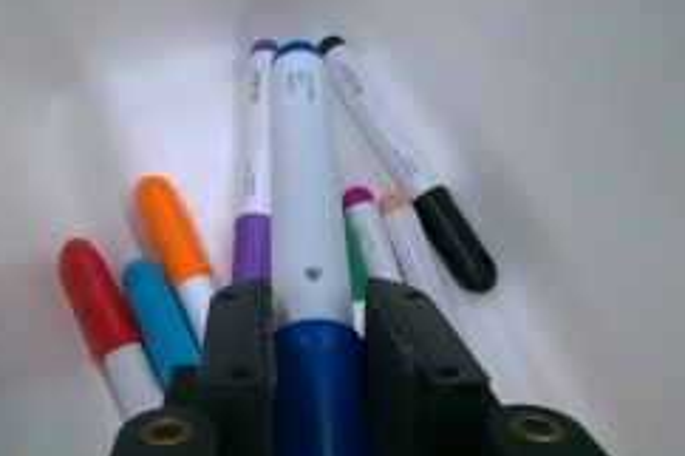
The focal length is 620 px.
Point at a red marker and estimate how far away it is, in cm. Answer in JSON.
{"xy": [97, 301], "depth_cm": 22.7}
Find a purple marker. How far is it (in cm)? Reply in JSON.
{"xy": [250, 230], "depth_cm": 24.3}
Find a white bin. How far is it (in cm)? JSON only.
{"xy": [621, 83], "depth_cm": 18.9}
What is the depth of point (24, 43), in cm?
22.6
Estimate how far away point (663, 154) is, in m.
0.186
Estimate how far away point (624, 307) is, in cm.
22.2
